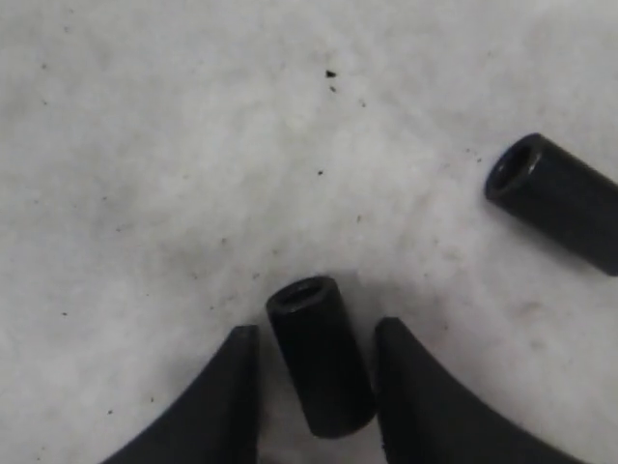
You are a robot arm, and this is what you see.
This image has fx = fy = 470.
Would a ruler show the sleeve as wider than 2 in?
No.
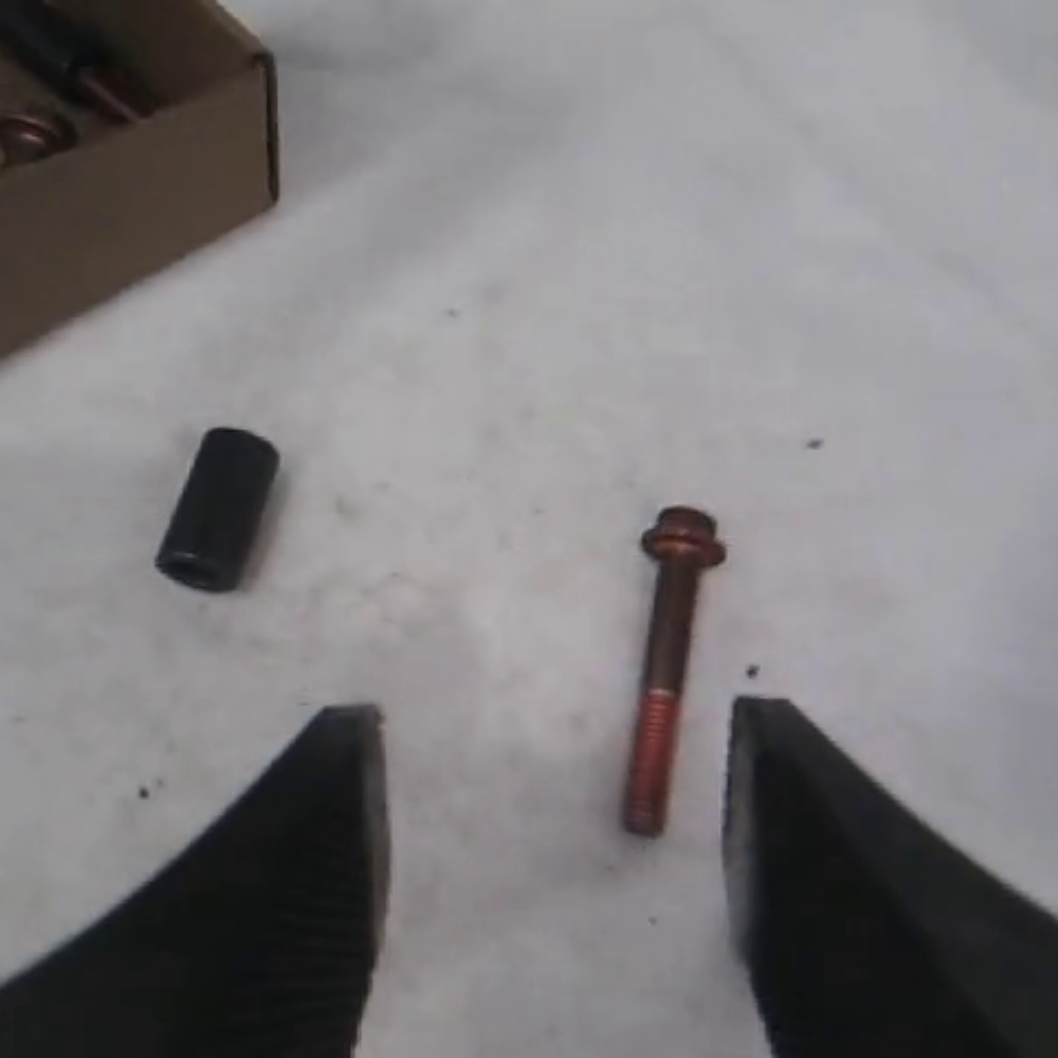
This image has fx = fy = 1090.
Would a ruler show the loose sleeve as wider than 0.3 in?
Yes.
